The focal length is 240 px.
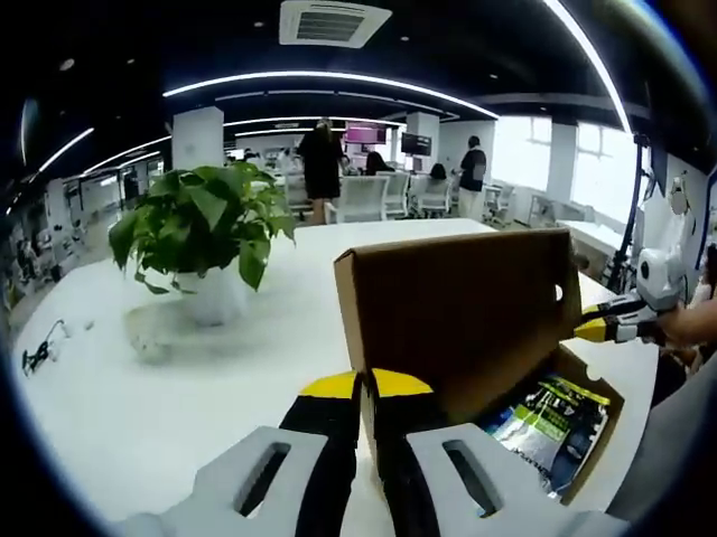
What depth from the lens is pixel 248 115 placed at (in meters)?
4.726

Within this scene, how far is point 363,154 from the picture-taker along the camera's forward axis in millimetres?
3282

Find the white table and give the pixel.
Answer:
(168, 392)

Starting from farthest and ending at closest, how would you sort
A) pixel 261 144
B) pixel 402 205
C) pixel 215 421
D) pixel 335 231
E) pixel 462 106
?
pixel 261 144
pixel 462 106
pixel 402 205
pixel 335 231
pixel 215 421

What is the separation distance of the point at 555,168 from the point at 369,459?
5.658 m

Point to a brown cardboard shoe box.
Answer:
(471,324)

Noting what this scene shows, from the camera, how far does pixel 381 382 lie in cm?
9.3

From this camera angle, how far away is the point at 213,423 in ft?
0.689

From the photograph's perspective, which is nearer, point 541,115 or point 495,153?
point 541,115

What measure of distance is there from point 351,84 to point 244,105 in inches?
104.23

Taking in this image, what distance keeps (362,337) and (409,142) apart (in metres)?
4.058

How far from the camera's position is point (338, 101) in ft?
16.323

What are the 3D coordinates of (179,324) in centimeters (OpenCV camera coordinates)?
(-38.9, 12.2, 36.8)

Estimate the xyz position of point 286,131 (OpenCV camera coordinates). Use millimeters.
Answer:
(-2244, -3760, 5560)

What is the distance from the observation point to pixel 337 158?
253.5 centimetres

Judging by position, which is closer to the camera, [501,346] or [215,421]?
[501,346]

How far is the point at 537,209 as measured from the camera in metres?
4.003

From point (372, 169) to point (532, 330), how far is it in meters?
2.910

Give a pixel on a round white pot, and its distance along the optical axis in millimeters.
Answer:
(216, 299), 362 millimeters

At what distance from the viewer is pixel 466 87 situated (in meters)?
3.704
